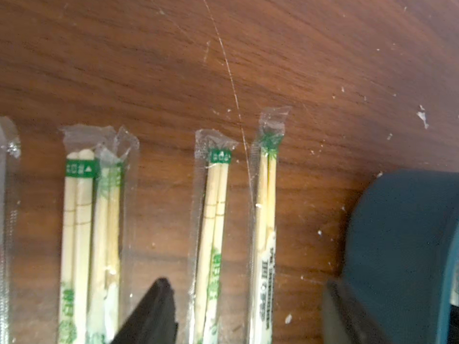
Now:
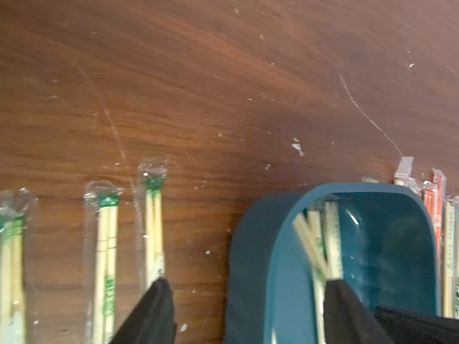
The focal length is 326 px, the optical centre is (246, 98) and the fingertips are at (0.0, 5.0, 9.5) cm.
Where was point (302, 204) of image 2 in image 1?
out of view
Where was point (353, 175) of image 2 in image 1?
out of view
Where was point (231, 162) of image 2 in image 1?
[352, 125]
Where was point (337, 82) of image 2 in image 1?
out of view
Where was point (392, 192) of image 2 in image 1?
out of view
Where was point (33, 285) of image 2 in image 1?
[130, 251]
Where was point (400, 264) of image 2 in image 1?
out of view
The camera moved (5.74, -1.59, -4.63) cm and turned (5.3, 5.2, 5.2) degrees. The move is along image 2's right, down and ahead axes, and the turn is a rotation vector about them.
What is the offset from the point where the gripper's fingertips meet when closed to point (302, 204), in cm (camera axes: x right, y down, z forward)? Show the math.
Same point in image 1: out of view, so can't triangulate
Estimated depth ~ 18.3 cm
Right of the camera ~ 3.1 cm
Down from the camera ~ 5.5 cm
Offset = (right, down, depth) - fingertips = (3.1, 5.5, 18.3) - (0.0, 5.0, 9.5) = (3.1, 0.5, 8.8) cm
Would the fingertips close on that exact spot? no
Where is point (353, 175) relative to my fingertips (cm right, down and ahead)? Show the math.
Same point in image 1: out of view, so can't triangulate
Estimated depth ~ 30.8 cm
Right of the camera ~ 10.1 cm
Down from the camera ~ 6.7 cm
Offset = (right, down, depth) - fingertips = (10.1, 6.7, 30.8) - (0.0, 5.0, 9.5) = (10.1, 1.7, 21.3) cm
Would the fingertips close on that exact spot? no
